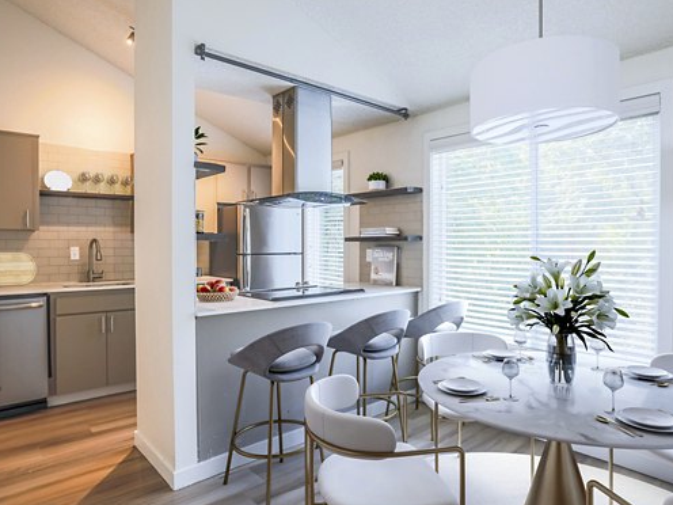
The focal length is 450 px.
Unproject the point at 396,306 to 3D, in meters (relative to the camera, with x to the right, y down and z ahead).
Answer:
(0.52, 0.46, 3.88)

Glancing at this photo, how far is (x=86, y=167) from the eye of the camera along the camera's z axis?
15.5 ft

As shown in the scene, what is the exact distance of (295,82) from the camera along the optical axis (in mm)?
3231

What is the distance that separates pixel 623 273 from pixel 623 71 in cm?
127

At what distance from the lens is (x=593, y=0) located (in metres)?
2.48

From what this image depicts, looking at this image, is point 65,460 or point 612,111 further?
point 65,460

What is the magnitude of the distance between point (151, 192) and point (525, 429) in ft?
7.84

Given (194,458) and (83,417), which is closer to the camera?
(194,458)

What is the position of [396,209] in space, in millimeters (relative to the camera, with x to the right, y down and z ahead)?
(566, -401, 4207)

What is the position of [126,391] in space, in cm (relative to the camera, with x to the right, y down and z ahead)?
(-197, 131, 434)

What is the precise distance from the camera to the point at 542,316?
6.27 feet

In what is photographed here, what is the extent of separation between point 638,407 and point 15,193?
4740 millimetres

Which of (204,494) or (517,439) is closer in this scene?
(204,494)

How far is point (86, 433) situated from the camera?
335 centimetres

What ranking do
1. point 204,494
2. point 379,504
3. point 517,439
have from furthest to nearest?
point 517,439 > point 204,494 > point 379,504

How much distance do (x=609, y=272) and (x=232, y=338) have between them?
7.96 ft

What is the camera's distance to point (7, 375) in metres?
3.70

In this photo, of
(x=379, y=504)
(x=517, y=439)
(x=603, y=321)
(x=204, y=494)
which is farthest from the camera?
(x=517, y=439)

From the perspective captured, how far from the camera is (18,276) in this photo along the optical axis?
4298mm

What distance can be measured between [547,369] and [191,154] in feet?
7.23

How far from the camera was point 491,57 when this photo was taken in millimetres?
1719

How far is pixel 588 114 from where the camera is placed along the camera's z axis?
69.2 inches

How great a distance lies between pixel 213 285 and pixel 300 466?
128cm
